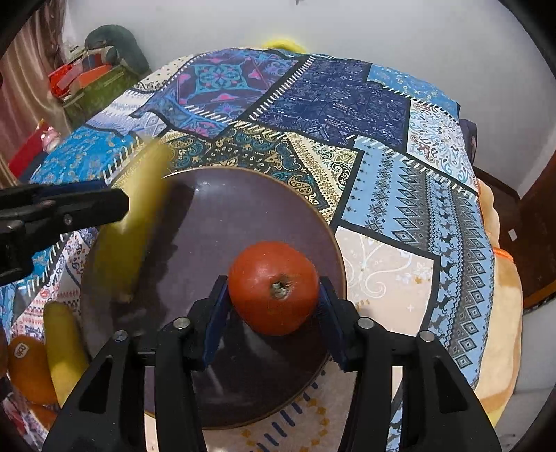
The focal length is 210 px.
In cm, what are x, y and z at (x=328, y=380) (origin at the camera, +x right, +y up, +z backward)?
(3.5, -9.2, -10.5)

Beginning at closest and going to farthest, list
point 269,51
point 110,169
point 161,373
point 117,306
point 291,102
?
point 161,373 → point 117,306 → point 110,169 → point 291,102 → point 269,51

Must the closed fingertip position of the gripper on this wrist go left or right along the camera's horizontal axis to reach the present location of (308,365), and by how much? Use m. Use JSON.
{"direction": "right", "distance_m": 0.019}

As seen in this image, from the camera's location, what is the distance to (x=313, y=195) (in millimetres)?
185

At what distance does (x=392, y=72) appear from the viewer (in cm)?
27.2

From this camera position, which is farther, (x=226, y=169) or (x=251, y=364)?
(x=226, y=169)

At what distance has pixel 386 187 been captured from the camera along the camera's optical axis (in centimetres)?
18.6

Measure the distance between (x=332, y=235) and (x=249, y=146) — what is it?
5.64 inches

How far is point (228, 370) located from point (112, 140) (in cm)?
31.9

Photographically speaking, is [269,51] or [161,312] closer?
[161,312]

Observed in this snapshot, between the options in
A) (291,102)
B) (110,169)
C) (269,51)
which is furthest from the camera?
(269,51)

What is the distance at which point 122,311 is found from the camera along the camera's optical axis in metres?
0.12

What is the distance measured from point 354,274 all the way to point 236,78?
34.6 centimetres

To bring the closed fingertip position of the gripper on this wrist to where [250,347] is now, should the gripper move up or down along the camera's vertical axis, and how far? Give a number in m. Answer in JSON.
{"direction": "down", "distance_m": 0.032}

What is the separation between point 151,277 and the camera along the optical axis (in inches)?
5.46

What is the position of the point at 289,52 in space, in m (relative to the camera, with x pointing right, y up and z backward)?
(0.038, 0.383, -0.346)

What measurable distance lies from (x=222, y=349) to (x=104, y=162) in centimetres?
24.4

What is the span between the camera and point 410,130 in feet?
0.75

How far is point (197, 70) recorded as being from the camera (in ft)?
0.92

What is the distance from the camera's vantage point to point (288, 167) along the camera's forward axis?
206 millimetres

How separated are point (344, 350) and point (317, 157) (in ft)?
0.61

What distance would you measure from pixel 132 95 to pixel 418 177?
19.25 inches

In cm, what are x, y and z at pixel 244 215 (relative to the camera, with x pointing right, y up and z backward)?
(-2.1, 1.2, -16.1)

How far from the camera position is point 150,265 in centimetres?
14.4

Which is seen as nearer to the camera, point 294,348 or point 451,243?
point 294,348

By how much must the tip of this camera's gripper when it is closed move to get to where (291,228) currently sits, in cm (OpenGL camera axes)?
(1.3, 3.8, -2.1)

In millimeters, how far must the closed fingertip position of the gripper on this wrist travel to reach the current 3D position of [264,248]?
35
